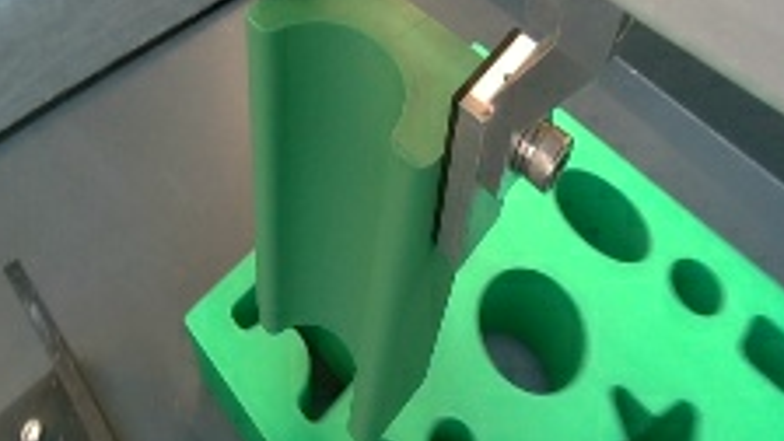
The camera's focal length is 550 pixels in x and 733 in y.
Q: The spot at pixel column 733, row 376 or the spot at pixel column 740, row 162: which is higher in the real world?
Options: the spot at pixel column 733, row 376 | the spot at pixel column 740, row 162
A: the spot at pixel column 733, row 376
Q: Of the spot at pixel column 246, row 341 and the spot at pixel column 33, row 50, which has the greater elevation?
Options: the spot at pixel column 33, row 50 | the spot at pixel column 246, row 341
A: the spot at pixel column 246, row 341
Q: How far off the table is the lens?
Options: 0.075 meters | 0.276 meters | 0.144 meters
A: 0.276 meters
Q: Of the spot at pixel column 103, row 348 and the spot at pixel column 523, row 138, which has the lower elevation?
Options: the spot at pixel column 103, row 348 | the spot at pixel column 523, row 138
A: the spot at pixel column 103, row 348
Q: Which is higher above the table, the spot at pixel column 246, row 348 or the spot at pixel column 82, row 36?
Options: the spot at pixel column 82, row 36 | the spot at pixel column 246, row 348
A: the spot at pixel column 246, row 348
